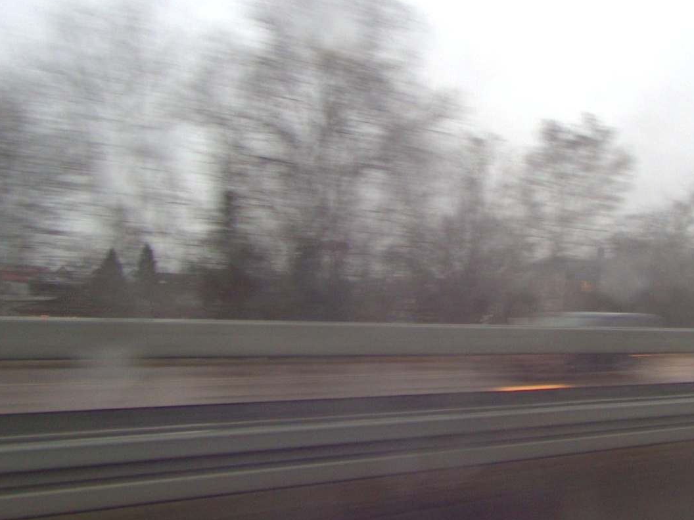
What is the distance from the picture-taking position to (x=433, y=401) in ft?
14.9

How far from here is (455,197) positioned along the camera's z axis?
27.4 m

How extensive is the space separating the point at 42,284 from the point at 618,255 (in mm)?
22267

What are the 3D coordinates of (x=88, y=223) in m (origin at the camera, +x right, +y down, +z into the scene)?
(-8.21, -1.08, 22.04)

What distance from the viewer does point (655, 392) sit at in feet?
17.8

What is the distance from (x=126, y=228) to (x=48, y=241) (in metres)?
2.21

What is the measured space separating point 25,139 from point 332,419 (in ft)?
78.6

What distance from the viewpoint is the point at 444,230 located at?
25.4 metres

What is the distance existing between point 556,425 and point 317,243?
1951 cm

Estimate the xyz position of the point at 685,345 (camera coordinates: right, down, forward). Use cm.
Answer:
(273, 66, 491)

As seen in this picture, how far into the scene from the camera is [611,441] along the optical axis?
4.26 metres

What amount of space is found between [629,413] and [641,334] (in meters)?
0.68

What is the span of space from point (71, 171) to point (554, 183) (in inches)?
718

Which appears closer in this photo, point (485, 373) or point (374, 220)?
point (485, 373)

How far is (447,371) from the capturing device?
401cm

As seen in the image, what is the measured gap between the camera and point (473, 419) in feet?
12.6

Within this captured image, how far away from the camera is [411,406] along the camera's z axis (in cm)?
434

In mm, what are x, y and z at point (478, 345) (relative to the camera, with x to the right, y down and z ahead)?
(841, 518, 4029)

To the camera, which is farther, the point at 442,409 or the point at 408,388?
the point at 408,388

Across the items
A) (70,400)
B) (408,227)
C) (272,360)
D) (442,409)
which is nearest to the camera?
(70,400)

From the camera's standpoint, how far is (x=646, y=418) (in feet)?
14.8

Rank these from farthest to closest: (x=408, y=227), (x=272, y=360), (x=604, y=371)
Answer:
1. (x=408, y=227)
2. (x=604, y=371)
3. (x=272, y=360)

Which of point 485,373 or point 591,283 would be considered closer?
point 485,373
